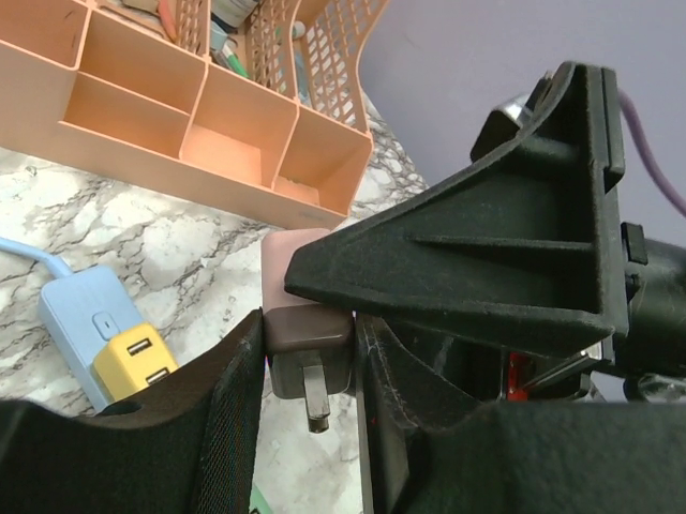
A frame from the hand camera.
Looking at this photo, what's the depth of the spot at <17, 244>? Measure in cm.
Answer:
28.0 centimetres
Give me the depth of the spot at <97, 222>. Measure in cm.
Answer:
32.6 centimetres
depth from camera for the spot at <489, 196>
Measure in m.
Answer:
0.142 metres
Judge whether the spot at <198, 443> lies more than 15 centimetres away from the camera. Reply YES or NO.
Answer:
NO
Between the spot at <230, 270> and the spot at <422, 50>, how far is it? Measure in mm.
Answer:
441 millimetres
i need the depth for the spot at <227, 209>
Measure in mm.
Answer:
401 millimetres
